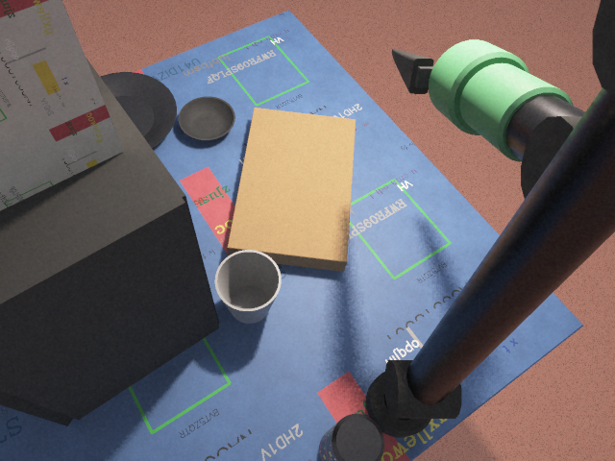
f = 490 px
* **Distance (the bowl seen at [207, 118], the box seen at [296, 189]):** 22.0cm
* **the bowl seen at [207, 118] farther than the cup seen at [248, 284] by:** 13.6cm
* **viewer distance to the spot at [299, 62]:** 90.8cm
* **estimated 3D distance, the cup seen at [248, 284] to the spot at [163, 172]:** 33.0cm
